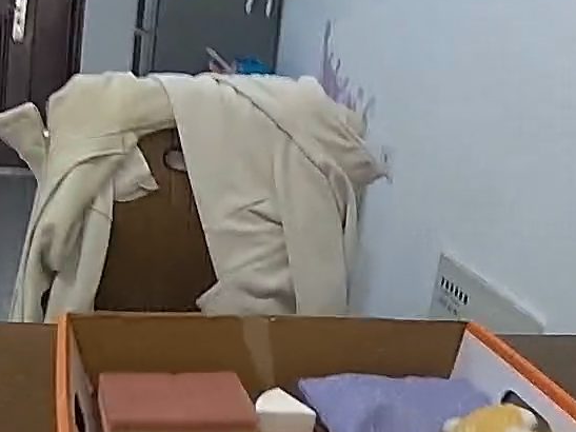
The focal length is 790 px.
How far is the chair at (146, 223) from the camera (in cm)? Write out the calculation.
True size: about 14.2 cm
Edges: (114, 217), (203, 235)
Size in pixels = sqrt((203 - 114)^2 + (235 - 217)^2) = 91 px
Depth = focal length * true size / size in pixels = 790 * 14.2 / 91 = 123.3 cm
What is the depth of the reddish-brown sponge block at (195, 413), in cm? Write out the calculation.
True size: about 10.3 cm
Edges: (98, 413), (255, 413)
Size in pixels = 255 - 98 = 157 px
Depth = focal length * true size / size in pixels = 790 * 10.3 / 157 = 51.8 cm
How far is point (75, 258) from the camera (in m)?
1.164
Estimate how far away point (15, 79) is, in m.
4.593
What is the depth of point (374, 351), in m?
0.603
